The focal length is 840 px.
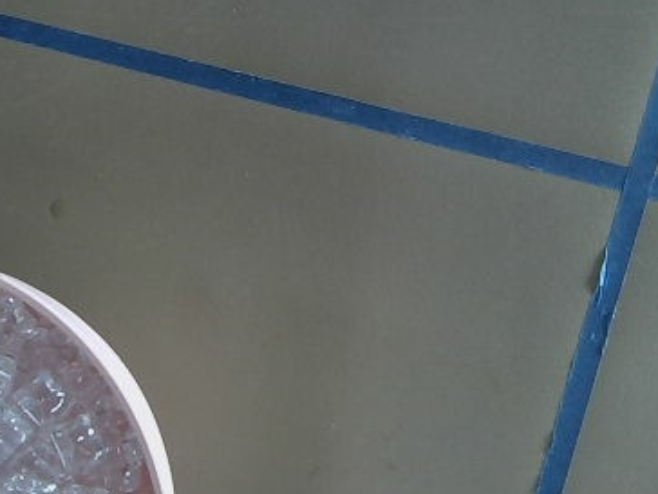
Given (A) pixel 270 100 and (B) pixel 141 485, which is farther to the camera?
(A) pixel 270 100

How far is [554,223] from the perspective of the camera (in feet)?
1.16

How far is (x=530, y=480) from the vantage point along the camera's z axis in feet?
1.17

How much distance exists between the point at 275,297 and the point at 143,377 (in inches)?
2.68

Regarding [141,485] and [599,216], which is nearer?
[141,485]

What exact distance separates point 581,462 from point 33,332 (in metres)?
0.23

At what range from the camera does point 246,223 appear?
1.174 ft

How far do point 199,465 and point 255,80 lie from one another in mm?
168

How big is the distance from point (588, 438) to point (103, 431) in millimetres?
195

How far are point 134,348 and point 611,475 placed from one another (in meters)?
0.20

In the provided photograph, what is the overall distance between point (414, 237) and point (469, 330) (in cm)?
4.4

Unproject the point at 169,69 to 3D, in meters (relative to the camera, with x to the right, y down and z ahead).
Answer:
(-0.069, -0.077, 0.357)

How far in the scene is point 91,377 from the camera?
0.32 metres

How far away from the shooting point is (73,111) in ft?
1.18

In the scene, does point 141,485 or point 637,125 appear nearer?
point 141,485

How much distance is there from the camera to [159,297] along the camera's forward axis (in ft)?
1.18

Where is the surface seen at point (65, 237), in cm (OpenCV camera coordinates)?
(-11.6, -0.4, 36.1)

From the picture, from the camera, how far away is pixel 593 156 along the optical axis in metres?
0.35

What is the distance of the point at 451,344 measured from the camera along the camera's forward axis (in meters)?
0.36

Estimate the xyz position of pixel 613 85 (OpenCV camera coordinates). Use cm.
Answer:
(11.4, -6.5, 35.2)

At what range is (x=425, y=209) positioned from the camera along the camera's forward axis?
0.35m
